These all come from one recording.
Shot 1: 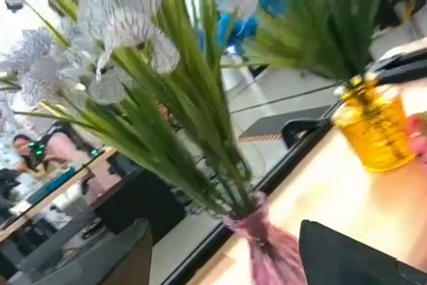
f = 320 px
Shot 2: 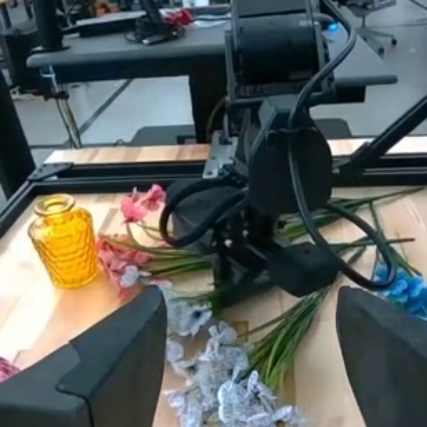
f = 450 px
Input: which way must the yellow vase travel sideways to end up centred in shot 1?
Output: left
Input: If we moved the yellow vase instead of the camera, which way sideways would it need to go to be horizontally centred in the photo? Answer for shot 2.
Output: right
